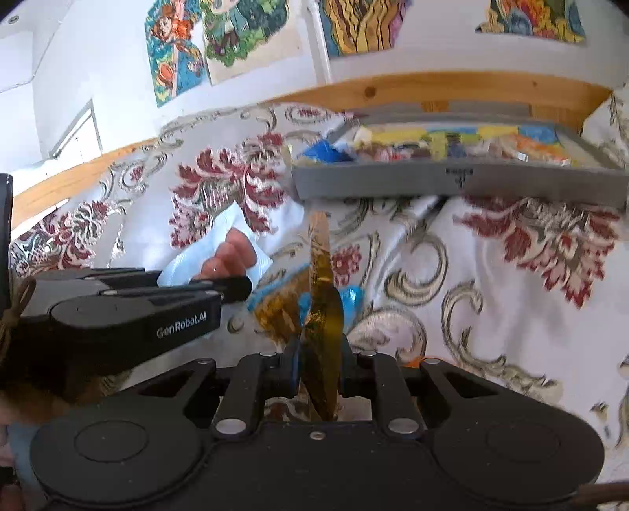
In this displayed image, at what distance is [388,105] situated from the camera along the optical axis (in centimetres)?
42.1

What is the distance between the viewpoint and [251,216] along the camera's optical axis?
299 millimetres

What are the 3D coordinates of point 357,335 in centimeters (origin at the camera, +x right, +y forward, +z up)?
(2.4, 17.8, -4.0)

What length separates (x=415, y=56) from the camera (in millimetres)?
405

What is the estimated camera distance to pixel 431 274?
0.617ft

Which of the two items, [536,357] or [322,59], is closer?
[536,357]

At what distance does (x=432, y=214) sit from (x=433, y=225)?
0.02m

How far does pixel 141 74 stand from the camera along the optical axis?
645 mm

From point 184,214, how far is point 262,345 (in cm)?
18.3

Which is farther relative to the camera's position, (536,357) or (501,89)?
(501,89)

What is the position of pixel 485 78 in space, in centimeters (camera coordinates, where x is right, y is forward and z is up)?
(26.0, 32.8, 29.8)

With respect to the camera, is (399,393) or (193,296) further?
(193,296)

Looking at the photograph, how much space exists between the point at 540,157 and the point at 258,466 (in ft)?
0.99

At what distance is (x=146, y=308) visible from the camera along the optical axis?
102 mm

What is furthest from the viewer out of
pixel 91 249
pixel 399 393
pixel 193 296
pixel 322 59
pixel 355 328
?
pixel 322 59

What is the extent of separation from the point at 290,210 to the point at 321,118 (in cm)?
17.9

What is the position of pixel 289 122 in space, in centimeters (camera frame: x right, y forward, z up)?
(-4.0, 37.7, 20.8)

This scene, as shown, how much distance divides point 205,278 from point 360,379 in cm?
13.2

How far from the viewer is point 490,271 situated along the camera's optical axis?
17.8cm

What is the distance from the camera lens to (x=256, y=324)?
0.22m

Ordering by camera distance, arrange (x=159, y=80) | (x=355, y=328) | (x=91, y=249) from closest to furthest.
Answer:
(x=355, y=328) < (x=91, y=249) < (x=159, y=80)

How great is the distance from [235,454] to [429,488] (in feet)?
0.12

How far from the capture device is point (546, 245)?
0.540ft
